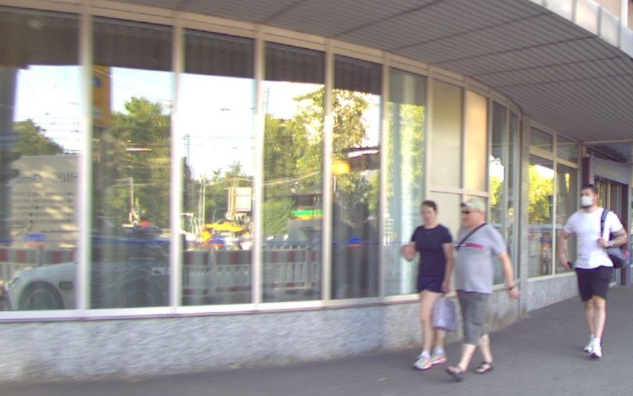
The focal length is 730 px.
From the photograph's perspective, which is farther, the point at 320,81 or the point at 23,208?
the point at 320,81

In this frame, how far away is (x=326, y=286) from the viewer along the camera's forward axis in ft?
23.4

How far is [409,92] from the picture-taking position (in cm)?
822

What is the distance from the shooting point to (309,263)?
7.46 metres

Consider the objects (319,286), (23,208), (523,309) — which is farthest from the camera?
(523,309)

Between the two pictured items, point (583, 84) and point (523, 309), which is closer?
point (583, 84)

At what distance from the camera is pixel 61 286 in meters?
6.58

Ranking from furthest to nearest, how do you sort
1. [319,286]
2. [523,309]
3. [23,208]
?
[523,309], [319,286], [23,208]

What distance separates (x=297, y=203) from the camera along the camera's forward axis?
737 cm

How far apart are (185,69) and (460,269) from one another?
122 inches

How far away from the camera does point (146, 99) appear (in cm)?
685

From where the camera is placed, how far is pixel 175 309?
650 centimetres

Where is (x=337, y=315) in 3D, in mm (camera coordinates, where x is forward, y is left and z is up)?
(7240, -214, -1118)

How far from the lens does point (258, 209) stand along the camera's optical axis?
7236mm

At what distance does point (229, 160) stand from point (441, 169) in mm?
2510

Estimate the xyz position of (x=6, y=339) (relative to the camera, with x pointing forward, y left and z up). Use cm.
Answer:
(612, 242, -108)

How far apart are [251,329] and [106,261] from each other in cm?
136

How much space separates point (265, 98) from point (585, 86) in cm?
448

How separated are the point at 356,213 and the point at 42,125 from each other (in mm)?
3095

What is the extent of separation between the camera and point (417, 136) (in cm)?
823

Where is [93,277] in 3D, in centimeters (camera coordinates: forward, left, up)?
(669, 192, -68)

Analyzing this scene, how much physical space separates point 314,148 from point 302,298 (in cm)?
145

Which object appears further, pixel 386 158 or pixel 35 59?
pixel 386 158
